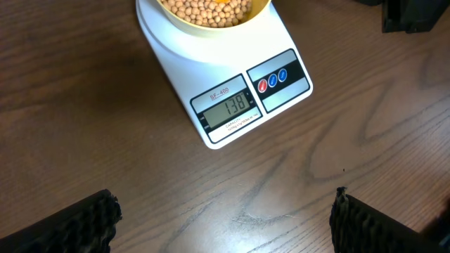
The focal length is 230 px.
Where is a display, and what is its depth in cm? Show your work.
Location: (235, 105)
Edge pixels: (207, 120), (246, 98)
Size in pixels = √((246 - 207)² + (120 - 98)²) = 45 px
True size ≈ 5.1 cm
Distance = focal length · true size / size in pixels = 230 · 5.1 / 45 = 26.1 cm
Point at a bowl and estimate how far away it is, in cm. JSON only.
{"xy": [195, 30], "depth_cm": 20.0}
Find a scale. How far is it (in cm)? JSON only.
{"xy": [238, 76], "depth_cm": 25.5}
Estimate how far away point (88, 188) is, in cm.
23.4
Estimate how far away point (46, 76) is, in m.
0.236
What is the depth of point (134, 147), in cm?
24.7
